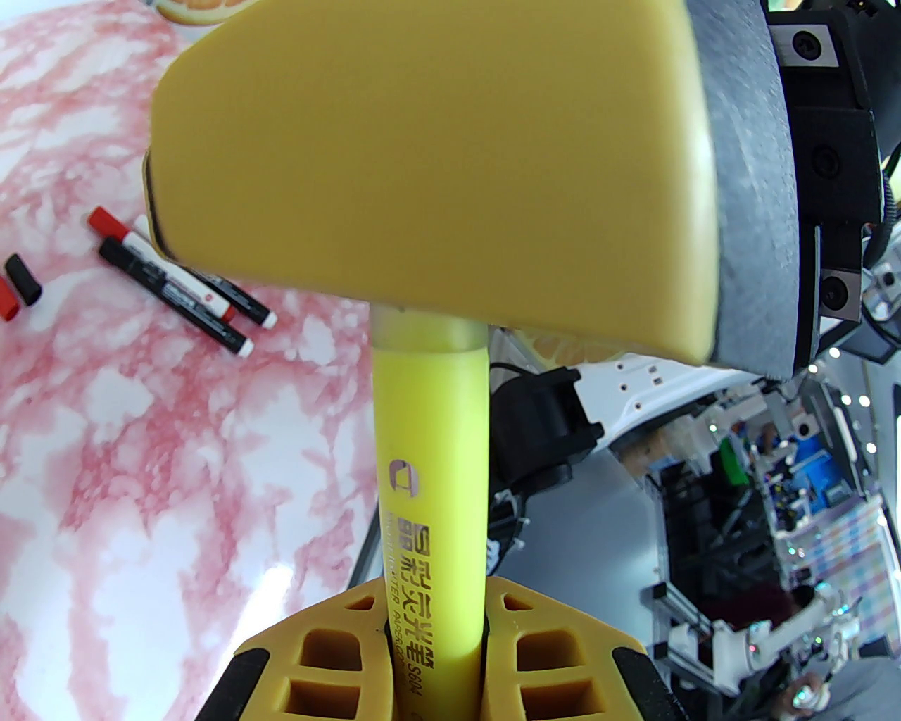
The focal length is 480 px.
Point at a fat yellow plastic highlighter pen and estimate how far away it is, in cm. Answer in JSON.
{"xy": [430, 361], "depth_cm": 5.3}
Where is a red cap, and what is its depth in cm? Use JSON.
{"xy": [101, 221], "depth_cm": 26.8}
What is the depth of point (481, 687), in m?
0.065
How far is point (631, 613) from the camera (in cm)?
55.8
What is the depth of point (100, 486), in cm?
21.0
